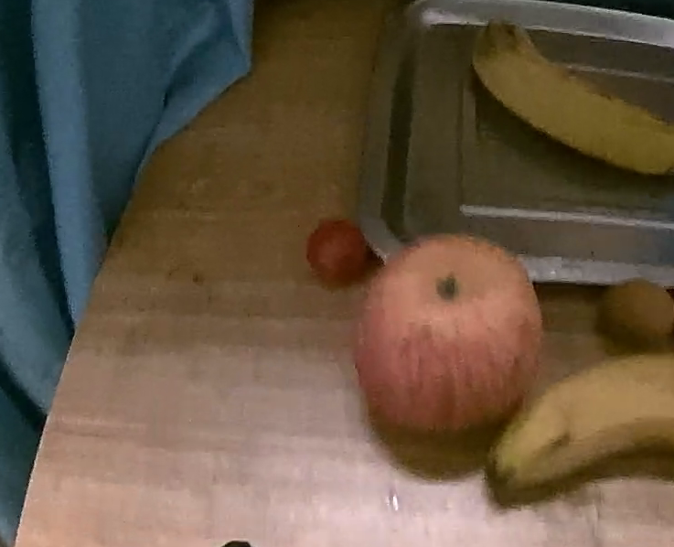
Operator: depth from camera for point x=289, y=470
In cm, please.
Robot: Around 23.2 cm.
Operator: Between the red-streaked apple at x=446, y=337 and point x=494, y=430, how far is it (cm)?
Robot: Around 5.4 cm.
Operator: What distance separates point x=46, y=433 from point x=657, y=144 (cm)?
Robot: Around 28.9 cm.
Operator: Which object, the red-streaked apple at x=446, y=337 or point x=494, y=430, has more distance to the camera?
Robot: Point x=494, y=430.
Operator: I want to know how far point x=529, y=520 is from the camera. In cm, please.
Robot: Around 21.1 cm.
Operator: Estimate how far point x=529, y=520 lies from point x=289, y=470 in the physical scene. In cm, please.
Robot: Around 8.5 cm.
